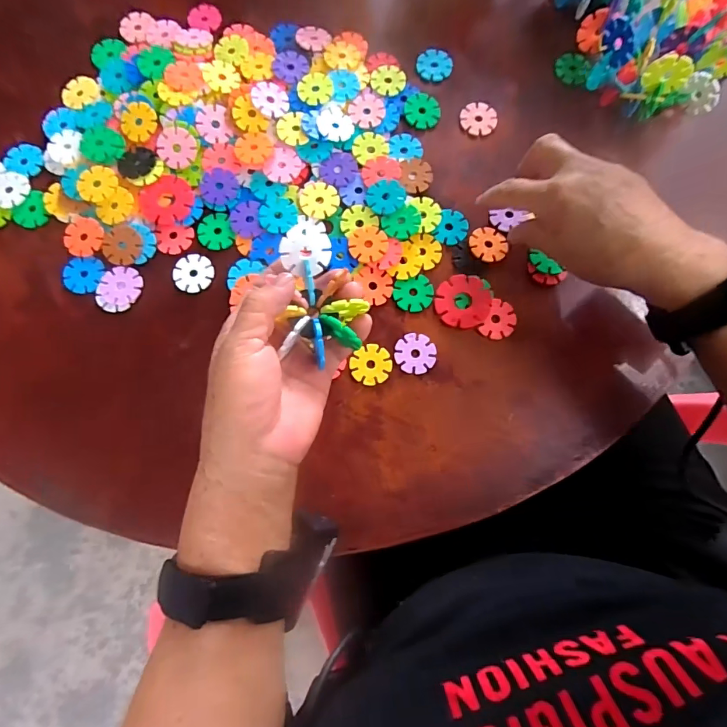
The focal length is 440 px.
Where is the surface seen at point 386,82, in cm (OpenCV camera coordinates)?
(2.0, -24.7, 38.6)

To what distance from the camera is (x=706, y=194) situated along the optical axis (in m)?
0.392

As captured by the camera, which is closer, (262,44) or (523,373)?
(523,373)

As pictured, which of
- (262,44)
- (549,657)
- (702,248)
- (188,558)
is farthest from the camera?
(262,44)

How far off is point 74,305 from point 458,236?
1.018 ft

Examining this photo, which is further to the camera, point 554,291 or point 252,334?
point 554,291

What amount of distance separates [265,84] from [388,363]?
0.848 feet

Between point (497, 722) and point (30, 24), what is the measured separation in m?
0.600

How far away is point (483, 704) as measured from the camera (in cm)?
18.7

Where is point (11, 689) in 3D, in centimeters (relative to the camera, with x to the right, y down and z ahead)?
(-63.0, 58.4, 78.7)

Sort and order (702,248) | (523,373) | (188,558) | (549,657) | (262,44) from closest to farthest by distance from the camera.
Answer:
(549,657)
(188,558)
(702,248)
(523,373)
(262,44)

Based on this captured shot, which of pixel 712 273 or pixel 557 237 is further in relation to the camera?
pixel 557 237

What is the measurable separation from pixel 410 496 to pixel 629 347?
8.28 inches

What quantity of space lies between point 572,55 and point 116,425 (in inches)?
19.61

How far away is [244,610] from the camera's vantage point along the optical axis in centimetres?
22.4

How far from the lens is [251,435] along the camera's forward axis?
22.6cm

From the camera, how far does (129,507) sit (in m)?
0.330

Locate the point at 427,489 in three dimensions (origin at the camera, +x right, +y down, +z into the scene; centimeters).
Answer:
(4.6, 9.1, 31.9)

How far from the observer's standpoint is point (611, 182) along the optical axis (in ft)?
0.871

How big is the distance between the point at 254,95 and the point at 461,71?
0.605ft

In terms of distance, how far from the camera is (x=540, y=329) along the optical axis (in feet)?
1.132

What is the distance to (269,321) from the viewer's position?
0.795 ft

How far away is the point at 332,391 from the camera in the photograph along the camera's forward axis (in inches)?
13.09
